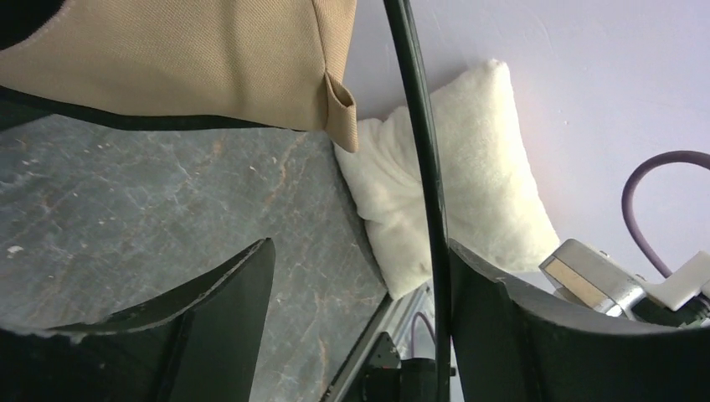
Operator: How far away from the viewer does pixel (498, 383) sit in cm? A rough figure will do. Tell me briefly.
Robot: The camera is 9 centimetres from pixel (498, 383).
Operator: If you measured straight from pixel (498, 383) to pixel (384, 112) with a ruler, what would you get in cm? A rough figure will do. Tell me briefly.
Robot: approx 64 centimetres
Operator: What's the camera's distance to pixel (285, 316) in cm? A rough figure will do. Tell me briefly.
Robot: Looks like 49 centimetres.
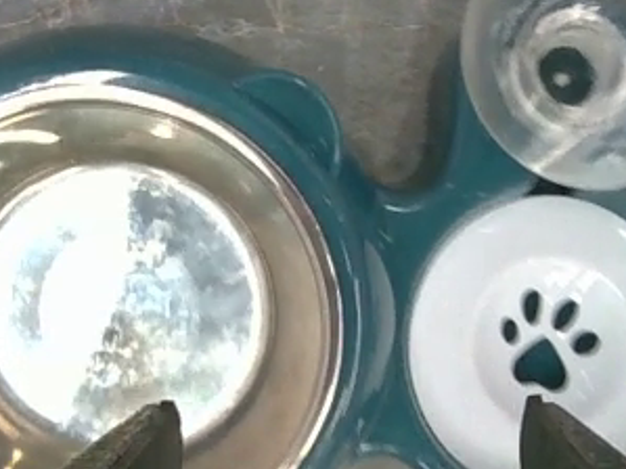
Operator: How far away from the viewer does pixel (551, 356) sit in cm? A rough figure will do. Tell me briefly.
Robot: The camera is 28 centimetres from pixel (551, 356).
Operator: If you measured straight from pixel (551, 356) to pixel (137, 354) with a ruler, what would you get in cm? A rough figure will do. Tell me briefly.
Robot: approx 13 centimetres
Operator: What's the camera's distance to pixel (470, 206) in cm? A rough figure will do. Tell me briefly.
Robot: Looks like 26 centimetres.
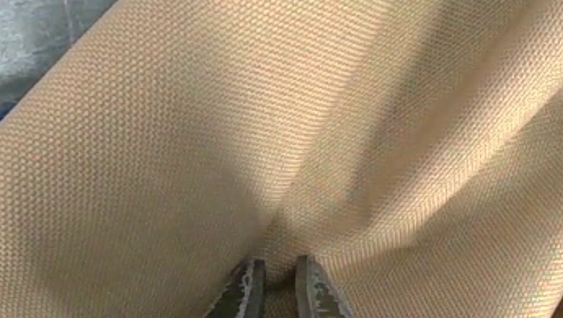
Operator: How far away from the viewer does pixel (557, 172) sit in cm? A rough figure will do. Tell me briefly.
Robot: The camera is 14 centimetres from pixel (557, 172).
Operator: If you measured straight from pixel (464, 7) to pixel (54, 114) with a ruler, what would you get in cm? A rough figure will do. Tell me briefly.
Robot: approx 8 centimetres
Operator: What's the camera's distance to pixel (222, 286) in cm? A rough figure will do. Tell me briefly.
Robot: Looks like 13 centimetres.
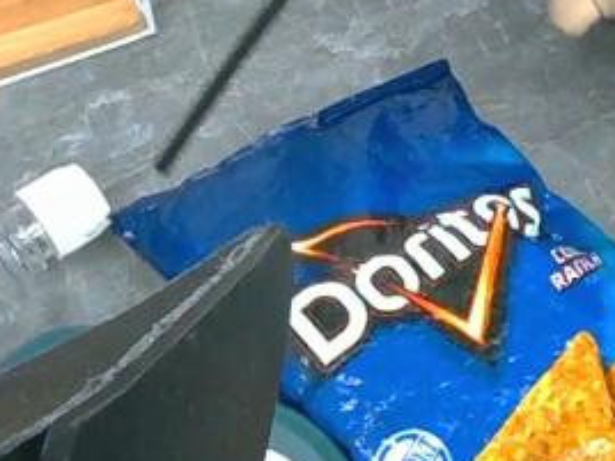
Operator: How far away from the viewer does pixel (79, 292) sit in cm? A rough figure will do. Tell me briefly.
Robot: The camera is 46 centimetres from pixel (79, 292).
Operator: If you measured straight from pixel (388, 44) to pixel (184, 115) with a ruler, what would you get in cm? A rough figure will do. Tell me briefly.
Robot: approx 11 centimetres
Operator: What's the camera's distance to pixel (517, 111) in cm? A rough figure will do. Tell me briefly.
Robot: Looks like 51 centimetres.
